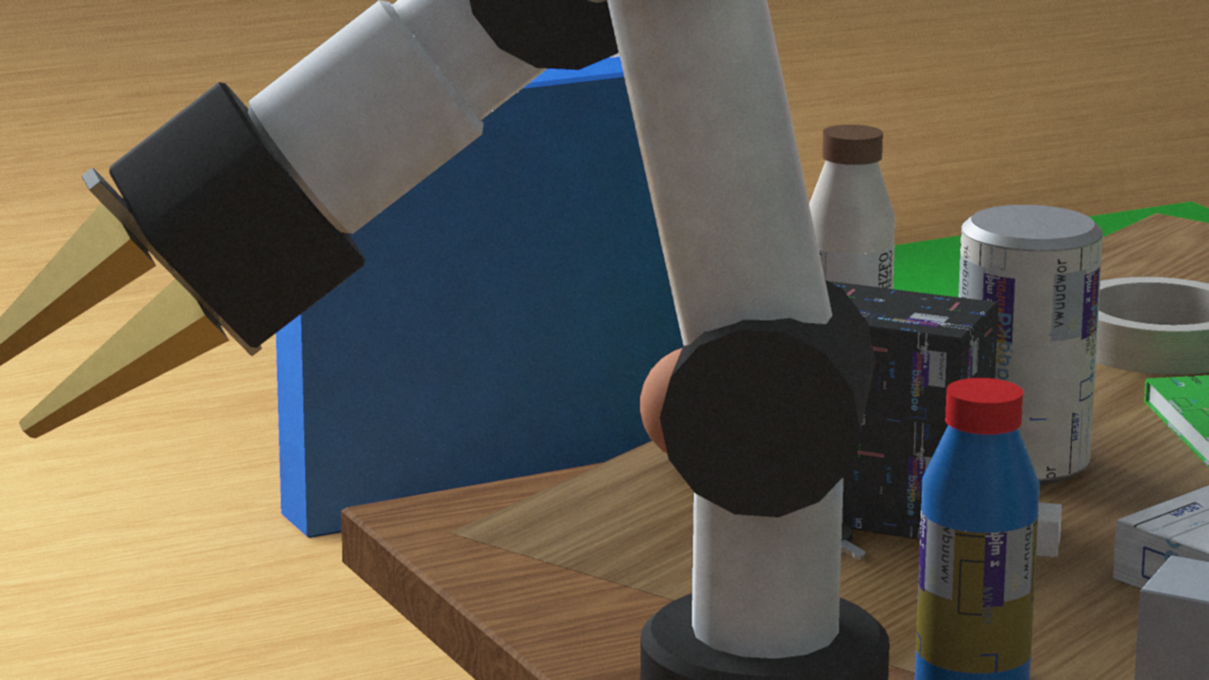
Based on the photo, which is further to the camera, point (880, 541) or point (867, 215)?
point (867, 215)

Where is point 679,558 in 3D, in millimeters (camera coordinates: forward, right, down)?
(1413, 34, 98)

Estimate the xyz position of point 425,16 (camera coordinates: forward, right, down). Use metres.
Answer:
(1.241, -0.070, -0.127)

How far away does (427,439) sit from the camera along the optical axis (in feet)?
10.263

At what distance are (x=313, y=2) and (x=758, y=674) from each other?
433.6 centimetres

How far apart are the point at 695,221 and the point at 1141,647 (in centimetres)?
27.0

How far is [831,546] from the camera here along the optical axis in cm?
122.4

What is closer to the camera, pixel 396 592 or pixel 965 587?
pixel 965 587

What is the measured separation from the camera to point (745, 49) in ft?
3.807

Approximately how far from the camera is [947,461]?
124.6 cm

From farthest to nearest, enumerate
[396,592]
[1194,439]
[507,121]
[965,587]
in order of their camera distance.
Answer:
1. [507,121]
2. [1194,439]
3. [396,592]
4. [965,587]

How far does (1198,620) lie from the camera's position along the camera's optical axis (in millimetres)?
1266

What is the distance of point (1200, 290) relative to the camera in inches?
67.80

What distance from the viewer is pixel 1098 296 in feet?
4.891

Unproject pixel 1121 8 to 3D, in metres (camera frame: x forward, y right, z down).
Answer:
(5.437, 0.889, -0.571)

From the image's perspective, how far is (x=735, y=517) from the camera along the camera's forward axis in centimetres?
121.1

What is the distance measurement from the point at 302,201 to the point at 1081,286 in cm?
41.3

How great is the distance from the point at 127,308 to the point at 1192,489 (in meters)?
2.461

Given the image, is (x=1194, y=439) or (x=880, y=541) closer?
(x=880, y=541)

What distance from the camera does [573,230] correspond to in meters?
3.137

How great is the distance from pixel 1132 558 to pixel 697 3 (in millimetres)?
373

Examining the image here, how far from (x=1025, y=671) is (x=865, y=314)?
220 millimetres

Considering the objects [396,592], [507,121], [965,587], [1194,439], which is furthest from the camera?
[507,121]
